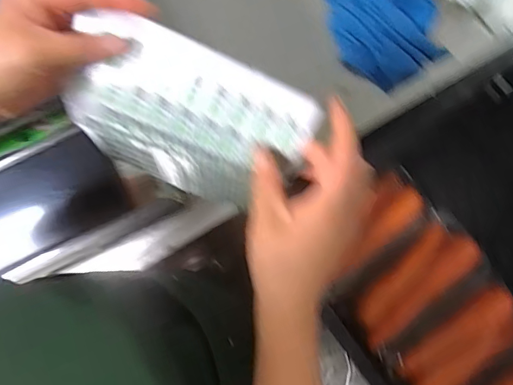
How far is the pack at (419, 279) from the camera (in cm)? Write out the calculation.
Edge pixels: (362, 325), (466, 236)
Actual span ≈ 20.3 cm
Span in pixels = √((466 − 362)² + (325 − 236)²) = 137 px
Focal length ≈ 430 px
Depth = focal length × actual span / span in pixels = 430 × 20.3 / 137 = 63.7 cm
